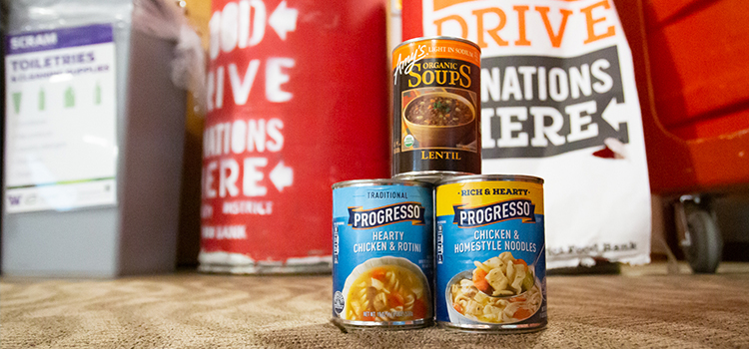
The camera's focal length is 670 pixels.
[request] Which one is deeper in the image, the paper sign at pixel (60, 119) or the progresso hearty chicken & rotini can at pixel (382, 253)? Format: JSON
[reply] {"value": "paper sign"}
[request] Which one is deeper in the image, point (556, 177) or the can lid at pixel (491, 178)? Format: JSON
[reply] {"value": "point (556, 177)"}
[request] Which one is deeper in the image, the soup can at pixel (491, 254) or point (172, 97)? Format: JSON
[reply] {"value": "point (172, 97)"}
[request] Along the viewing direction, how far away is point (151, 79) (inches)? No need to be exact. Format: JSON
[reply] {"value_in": 41}
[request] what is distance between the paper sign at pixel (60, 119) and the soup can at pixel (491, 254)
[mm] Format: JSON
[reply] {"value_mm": 730}
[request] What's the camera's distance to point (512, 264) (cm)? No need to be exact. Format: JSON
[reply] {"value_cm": 50}
